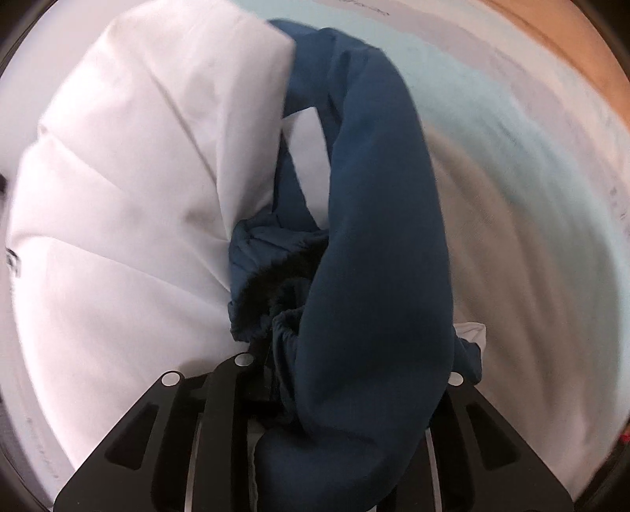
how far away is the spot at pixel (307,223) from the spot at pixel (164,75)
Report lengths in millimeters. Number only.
208
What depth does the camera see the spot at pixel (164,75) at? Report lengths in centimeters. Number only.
14.5
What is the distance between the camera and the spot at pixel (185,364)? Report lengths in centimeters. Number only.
10.5
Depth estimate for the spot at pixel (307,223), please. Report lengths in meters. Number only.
0.112
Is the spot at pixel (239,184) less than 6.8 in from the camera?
Yep
